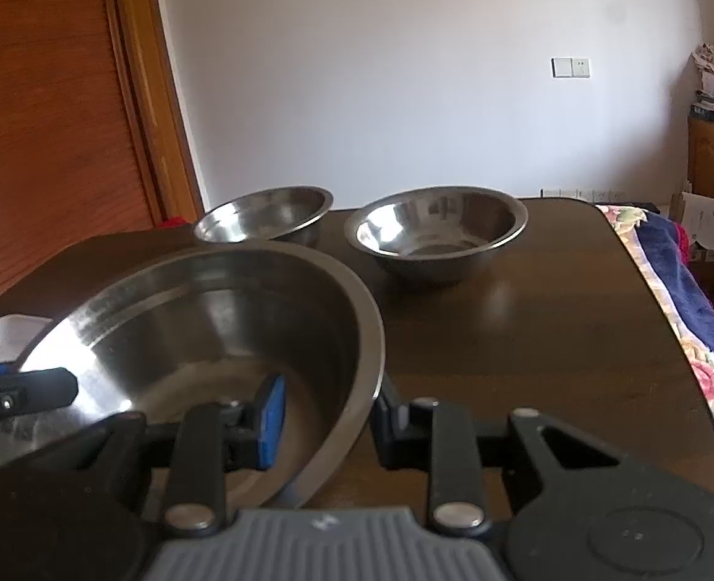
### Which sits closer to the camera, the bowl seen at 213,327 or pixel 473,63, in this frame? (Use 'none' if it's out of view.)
bowl seen at 213,327

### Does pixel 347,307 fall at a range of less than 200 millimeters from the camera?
Yep

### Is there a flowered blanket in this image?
Yep

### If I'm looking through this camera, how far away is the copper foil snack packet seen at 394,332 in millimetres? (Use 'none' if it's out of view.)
none

